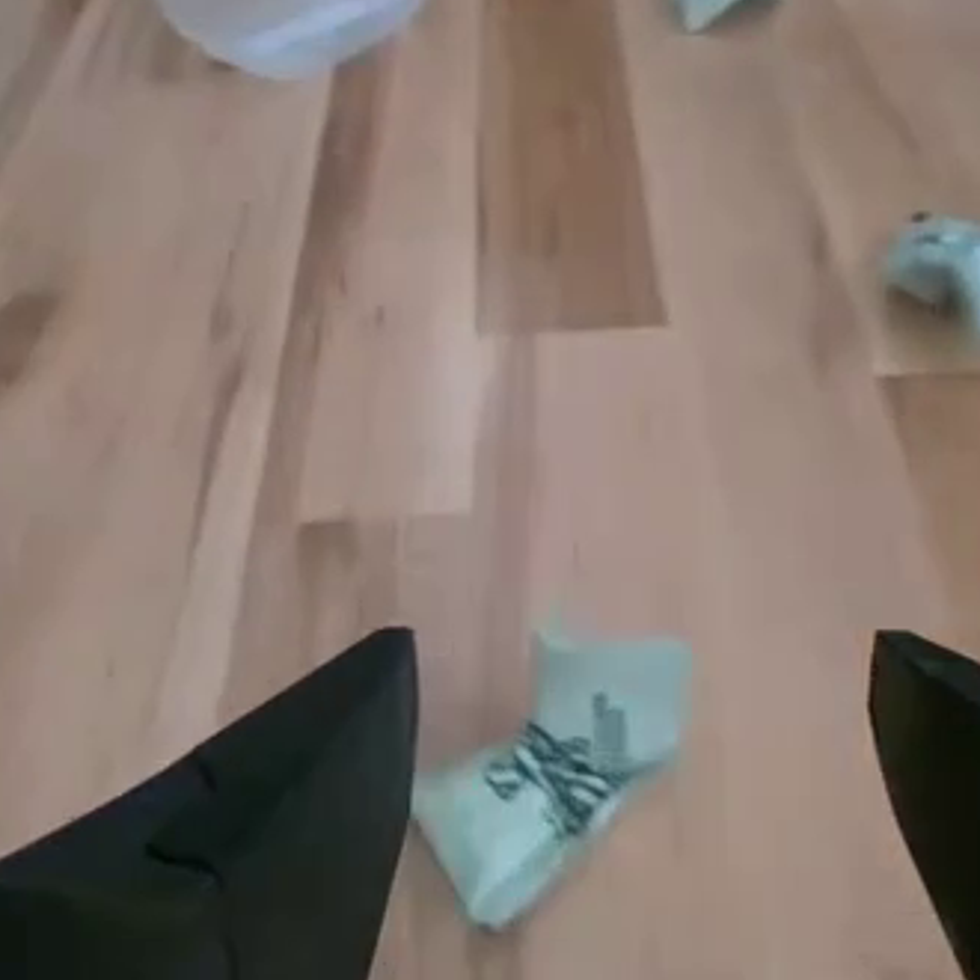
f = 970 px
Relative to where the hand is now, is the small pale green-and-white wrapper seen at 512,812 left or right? left
